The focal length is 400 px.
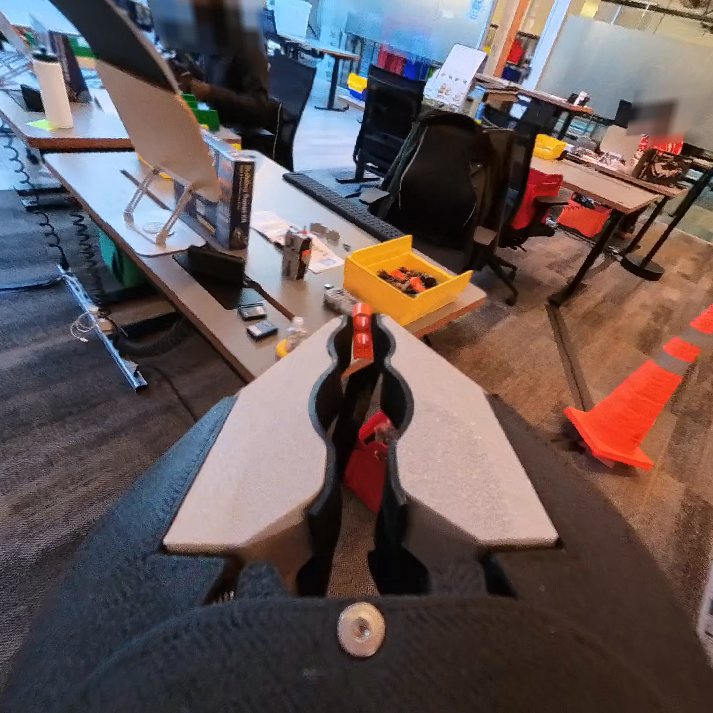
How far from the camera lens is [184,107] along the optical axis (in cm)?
77.6

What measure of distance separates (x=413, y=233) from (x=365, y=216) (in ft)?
2.459

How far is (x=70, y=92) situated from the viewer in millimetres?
1573

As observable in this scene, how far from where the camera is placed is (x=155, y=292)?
77.60 inches

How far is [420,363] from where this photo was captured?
10.6 cm

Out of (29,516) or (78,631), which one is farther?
(29,516)

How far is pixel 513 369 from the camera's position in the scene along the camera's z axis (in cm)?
210.8

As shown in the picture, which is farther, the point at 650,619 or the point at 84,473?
the point at 84,473

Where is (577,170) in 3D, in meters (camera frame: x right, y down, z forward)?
(1.544, -1.292, 2.701)

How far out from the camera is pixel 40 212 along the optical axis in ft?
7.528

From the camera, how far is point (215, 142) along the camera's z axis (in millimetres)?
973

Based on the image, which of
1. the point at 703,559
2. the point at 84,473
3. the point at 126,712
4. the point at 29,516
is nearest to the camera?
the point at 126,712

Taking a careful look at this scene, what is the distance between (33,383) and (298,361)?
176.9 cm

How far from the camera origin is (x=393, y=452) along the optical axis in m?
0.080

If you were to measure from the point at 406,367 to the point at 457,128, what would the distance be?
2.073 metres

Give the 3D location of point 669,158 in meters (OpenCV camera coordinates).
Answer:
(2.805, -1.767, 3.443)

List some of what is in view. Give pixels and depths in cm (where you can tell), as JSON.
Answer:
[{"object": "long desk", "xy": [263, 206], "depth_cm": 129.4}, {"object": "stand", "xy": [160, 134], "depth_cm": 91.2}, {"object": "orange traffic cone", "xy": [638, 396], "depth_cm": 158.6}, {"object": "yellow bin", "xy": [394, 288]}, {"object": "boxed kit", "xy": [234, 206], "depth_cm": 98.3}]

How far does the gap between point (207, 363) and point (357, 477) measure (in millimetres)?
840
